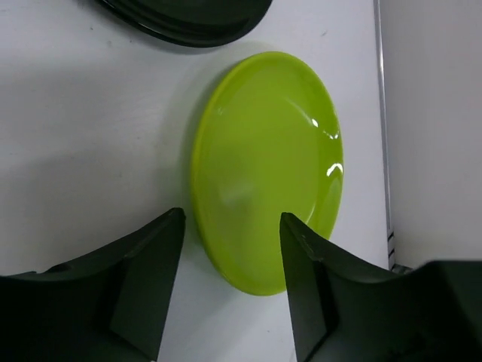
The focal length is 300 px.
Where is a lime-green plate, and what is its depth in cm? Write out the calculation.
Location: (268, 154)
Endpoints: (266, 53), (266, 294)
Apparent size = 294 − 53 = 241 px
Physical size ≈ 14.8 cm
Depth = focal length × physical size / apparent size = 300 × 14.8 / 241 = 18.4 cm
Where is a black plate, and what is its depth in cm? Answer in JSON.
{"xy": [191, 23], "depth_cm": 13.5}
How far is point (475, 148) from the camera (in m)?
0.374
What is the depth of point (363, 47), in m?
0.301
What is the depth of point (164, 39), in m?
0.128
